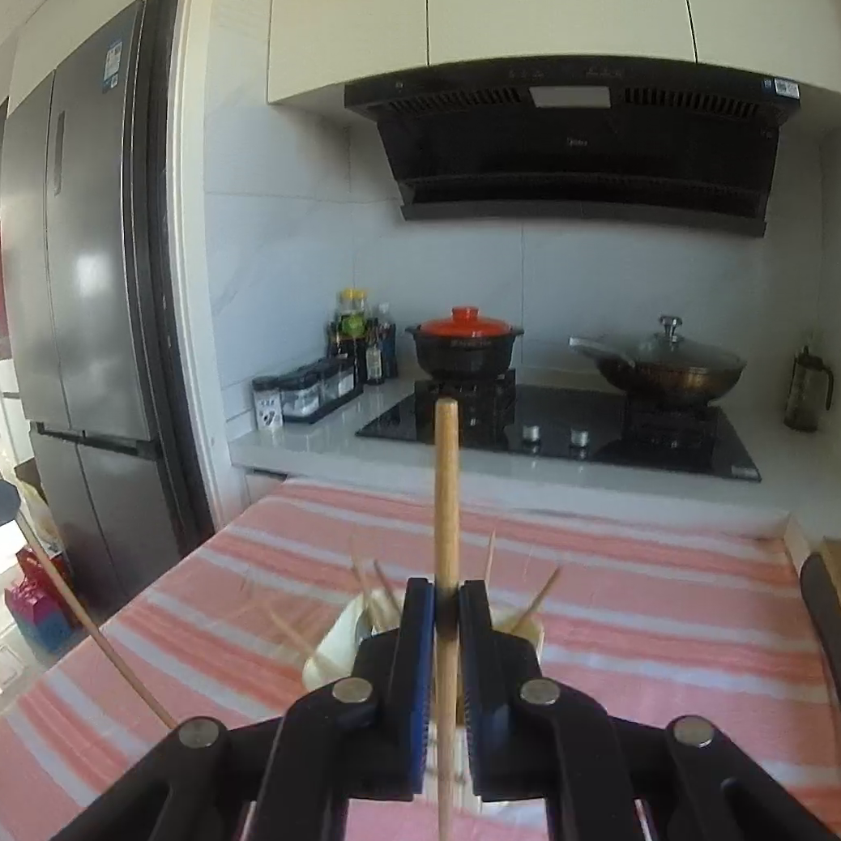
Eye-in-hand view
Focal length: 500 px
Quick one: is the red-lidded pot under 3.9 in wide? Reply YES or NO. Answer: NO
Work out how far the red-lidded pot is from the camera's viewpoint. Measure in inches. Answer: 38.2
